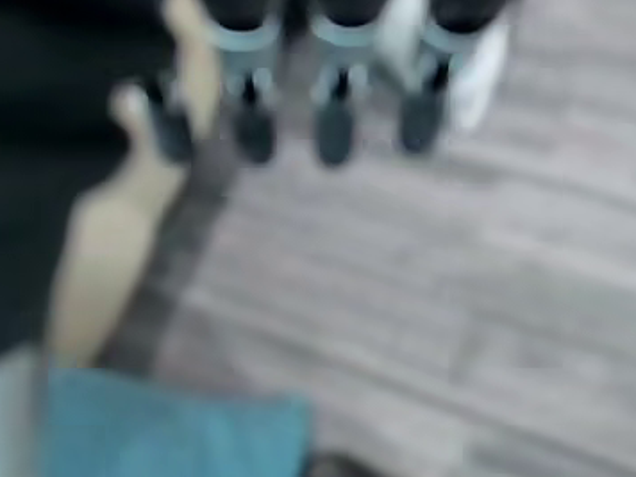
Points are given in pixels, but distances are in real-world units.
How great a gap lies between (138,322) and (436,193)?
1.293ft

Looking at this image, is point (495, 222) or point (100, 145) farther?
point (495, 222)

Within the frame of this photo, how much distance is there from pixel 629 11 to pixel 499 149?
0.884 ft

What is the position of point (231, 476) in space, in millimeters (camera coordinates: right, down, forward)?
(-71, 194, 454)

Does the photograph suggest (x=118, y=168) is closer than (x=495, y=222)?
Yes

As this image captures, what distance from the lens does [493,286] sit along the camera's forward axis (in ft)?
2.102

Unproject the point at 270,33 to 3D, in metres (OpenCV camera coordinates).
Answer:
(-0.011, -0.047, 0.130)

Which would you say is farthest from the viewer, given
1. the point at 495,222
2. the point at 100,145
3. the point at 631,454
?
the point at 495,222

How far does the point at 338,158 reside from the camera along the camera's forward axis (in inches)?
6.82

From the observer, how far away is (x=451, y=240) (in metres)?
0.668

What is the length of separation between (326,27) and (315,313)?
1.760ft

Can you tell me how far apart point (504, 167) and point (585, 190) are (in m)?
0.094

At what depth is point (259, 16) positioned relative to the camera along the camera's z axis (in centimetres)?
11.7

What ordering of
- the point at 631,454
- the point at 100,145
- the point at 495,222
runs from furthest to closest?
the point at 495,222
the point at 631,454
the point at 100,145

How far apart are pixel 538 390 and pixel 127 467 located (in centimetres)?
42.1

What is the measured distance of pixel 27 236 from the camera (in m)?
0.112

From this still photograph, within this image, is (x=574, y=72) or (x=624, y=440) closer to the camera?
(x=624, y=440)

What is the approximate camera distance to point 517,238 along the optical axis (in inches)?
25.95

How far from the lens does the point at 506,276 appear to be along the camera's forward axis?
2.112 feet

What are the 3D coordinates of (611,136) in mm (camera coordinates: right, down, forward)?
(355, -123, 695)

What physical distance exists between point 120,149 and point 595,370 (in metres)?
0.603

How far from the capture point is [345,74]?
0.147 meters

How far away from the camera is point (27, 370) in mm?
139
